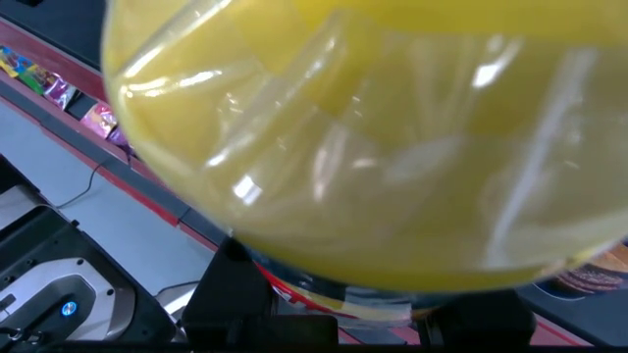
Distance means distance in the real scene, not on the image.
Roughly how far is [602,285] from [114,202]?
1.463 meters

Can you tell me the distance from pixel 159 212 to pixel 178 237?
0.125 metres

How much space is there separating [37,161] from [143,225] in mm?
608

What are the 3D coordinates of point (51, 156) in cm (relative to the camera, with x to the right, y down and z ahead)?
(-112.5, -9.1, 139.2)

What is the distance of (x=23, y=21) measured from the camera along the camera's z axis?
46.8cm

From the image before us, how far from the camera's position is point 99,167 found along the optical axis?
4.379 ft

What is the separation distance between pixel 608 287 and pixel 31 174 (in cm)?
181.3

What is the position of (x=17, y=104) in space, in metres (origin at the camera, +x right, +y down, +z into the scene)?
(-1.341, -0.334, 1.469)

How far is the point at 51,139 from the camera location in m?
1.427

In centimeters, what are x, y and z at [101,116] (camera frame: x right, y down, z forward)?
(-58.8, -17.2, 90.1)

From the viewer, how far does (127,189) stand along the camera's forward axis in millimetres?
1293

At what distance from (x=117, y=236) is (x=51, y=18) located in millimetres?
970

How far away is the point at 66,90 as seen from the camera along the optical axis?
0.942 metres

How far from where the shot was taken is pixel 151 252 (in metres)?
1.205

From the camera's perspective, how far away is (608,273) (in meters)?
0.207

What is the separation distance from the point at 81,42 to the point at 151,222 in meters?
0.932

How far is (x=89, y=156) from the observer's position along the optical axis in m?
1.357

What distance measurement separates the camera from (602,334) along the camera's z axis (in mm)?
251
